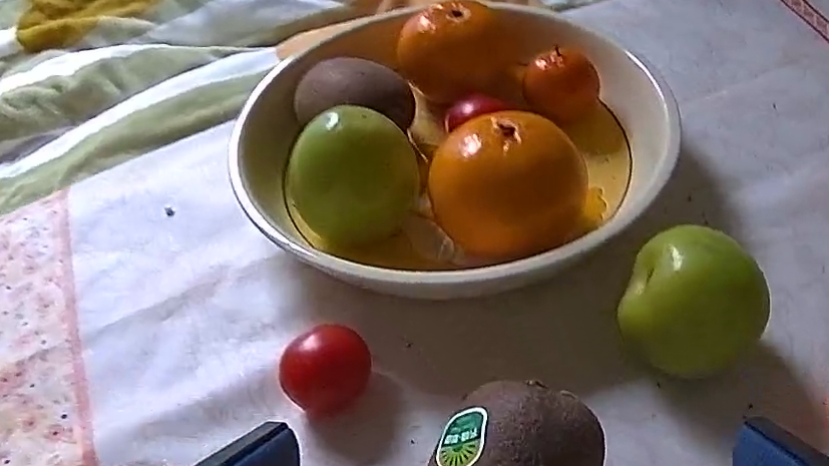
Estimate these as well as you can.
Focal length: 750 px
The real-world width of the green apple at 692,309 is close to 5 centimeters.
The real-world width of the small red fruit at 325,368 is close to 3 centimeters.
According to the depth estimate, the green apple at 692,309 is 25 centimeters from the camera.
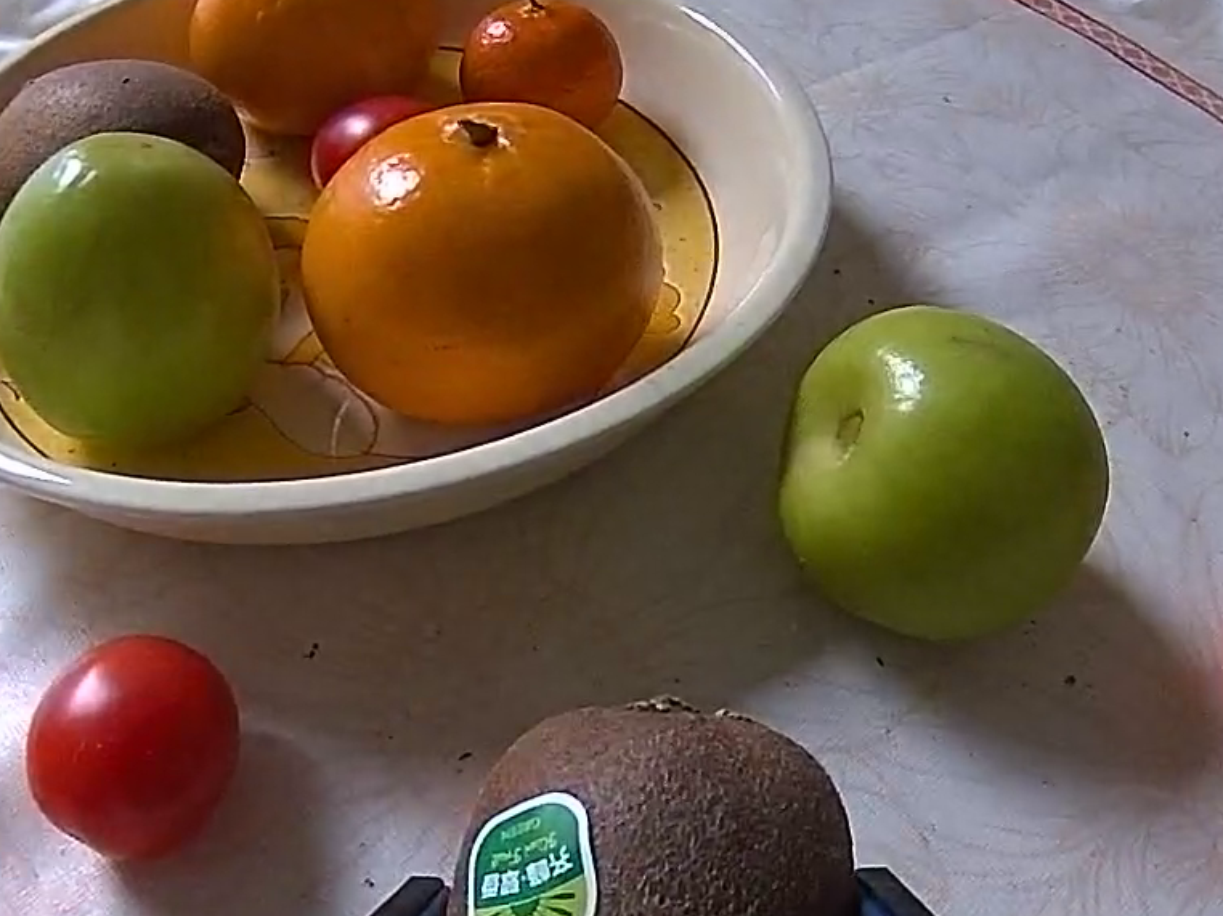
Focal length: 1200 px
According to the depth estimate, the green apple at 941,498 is 17 centimeters from the camera.
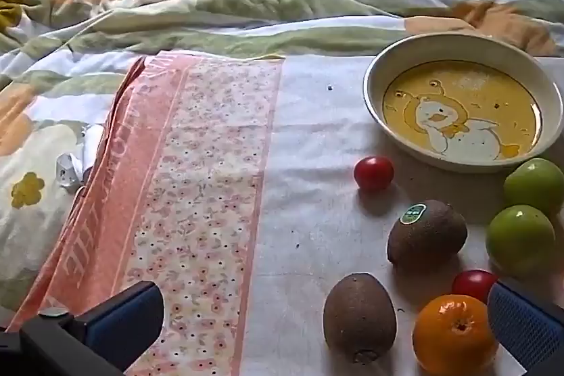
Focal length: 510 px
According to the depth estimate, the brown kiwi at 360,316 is 32 centimeters from the camera.
